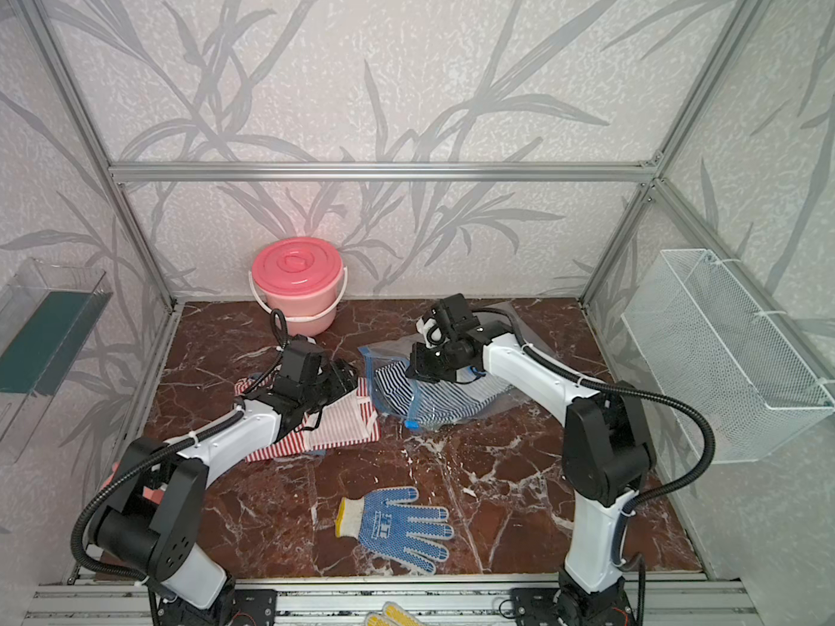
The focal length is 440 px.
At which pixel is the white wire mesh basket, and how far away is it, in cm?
(754, 393), 61.5 cm
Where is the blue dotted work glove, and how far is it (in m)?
(385, 522), 0.846 m
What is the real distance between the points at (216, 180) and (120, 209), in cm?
23.1
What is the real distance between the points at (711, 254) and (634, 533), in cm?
53.8
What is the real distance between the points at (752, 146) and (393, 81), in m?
0.639
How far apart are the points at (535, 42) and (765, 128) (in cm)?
40.8
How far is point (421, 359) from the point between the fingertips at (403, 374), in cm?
10.6
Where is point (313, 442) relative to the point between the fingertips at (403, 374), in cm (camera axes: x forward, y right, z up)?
-2.0, -19.0, -14.1
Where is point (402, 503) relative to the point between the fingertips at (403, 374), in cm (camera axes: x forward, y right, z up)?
-7.1, -0.8, -25.0
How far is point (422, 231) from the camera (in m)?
1.117
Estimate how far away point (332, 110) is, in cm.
88.3
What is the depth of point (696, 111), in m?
0.852
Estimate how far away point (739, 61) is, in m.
0.776
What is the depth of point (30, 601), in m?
0.763
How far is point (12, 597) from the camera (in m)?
0.728
